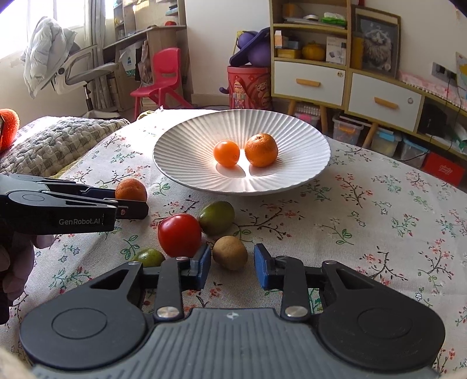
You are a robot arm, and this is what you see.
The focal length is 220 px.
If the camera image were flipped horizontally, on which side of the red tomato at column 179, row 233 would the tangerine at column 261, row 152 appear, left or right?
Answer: left
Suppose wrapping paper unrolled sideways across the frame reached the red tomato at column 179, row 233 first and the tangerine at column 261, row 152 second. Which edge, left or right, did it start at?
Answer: left
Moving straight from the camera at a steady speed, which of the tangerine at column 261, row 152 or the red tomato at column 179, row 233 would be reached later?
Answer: the tangerine
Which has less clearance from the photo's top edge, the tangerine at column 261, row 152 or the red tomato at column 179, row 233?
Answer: the tangerine
